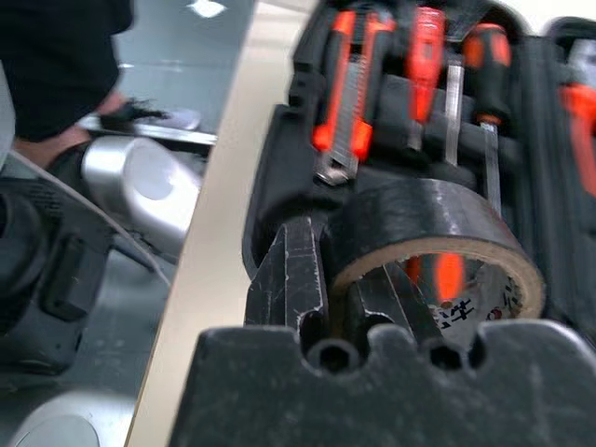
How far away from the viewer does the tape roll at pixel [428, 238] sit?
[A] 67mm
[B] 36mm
[A] 67mm

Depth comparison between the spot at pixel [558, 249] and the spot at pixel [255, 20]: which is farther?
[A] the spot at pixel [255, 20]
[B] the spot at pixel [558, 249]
[A] the spot at pixel [255, 20]

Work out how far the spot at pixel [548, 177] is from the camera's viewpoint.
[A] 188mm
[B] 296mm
[A] 188mm

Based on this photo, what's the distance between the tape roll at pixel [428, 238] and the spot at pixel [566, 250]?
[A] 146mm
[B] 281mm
[A] 146mm

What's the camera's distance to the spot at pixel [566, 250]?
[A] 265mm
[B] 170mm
[B] 170mm

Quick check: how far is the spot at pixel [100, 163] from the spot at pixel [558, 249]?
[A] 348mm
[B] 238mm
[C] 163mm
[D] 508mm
[A] 348mm

